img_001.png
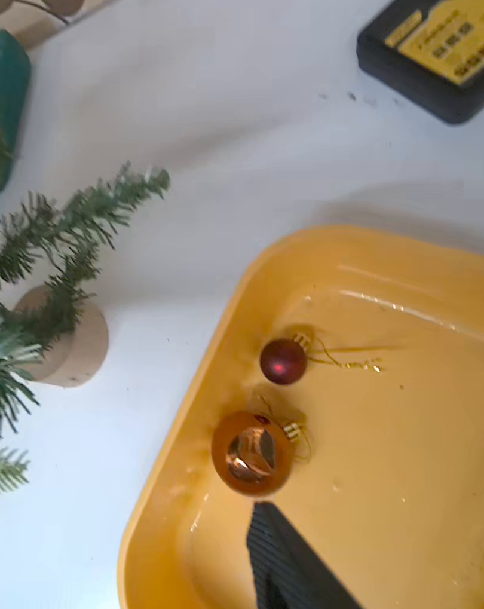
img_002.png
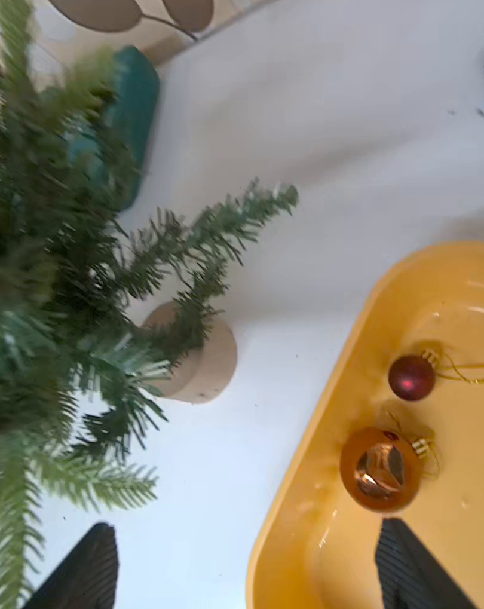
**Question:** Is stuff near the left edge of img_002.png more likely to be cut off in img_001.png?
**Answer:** yes

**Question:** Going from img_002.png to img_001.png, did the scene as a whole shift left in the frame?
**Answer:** yes

